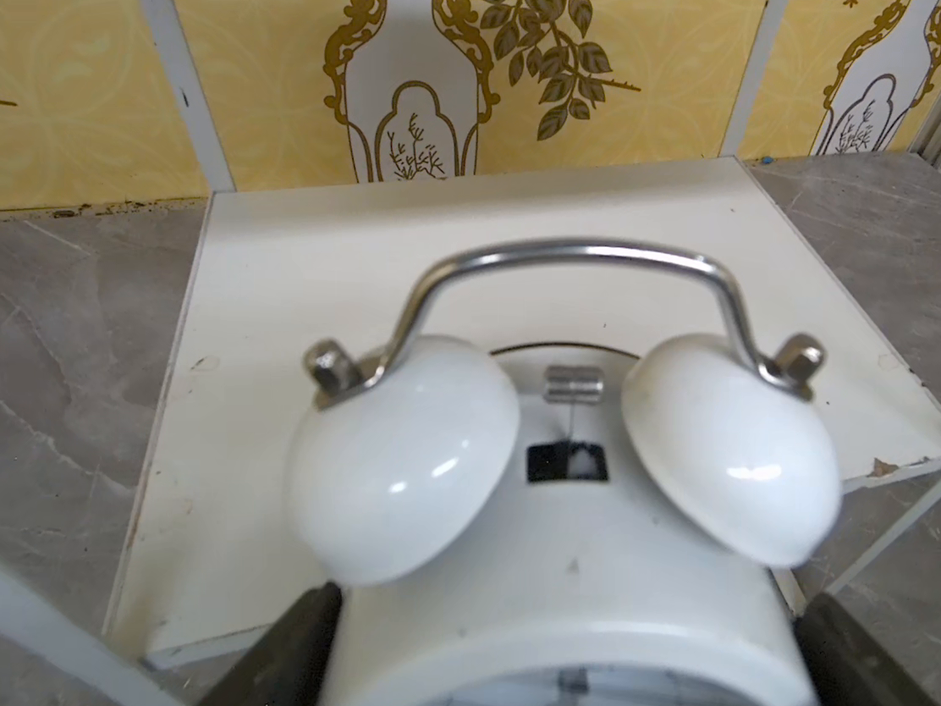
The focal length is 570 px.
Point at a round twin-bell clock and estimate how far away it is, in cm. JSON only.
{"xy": [548, 505], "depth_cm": 7.6}
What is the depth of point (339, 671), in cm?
7.1
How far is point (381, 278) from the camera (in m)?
0.248
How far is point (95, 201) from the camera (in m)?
0.529
